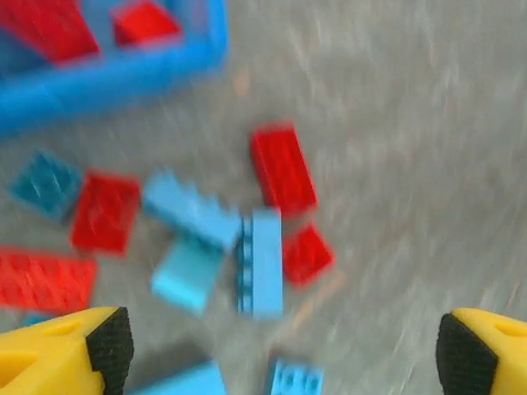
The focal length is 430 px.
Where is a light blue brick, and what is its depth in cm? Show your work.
Pixel: (185, 277)
Edge pixels: (162, 262), (214, 284)
Span in the image = √((214 - 162)² + (284 - 262)²) = 56 px
Actual span ≈ 3.3 cm
Depth = focal length × actual span / span in the image = 430 × 3.3 / 56 = 25.3 cm
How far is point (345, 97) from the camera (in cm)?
37.3
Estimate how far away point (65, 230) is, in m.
0.28
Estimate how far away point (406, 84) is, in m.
0.40
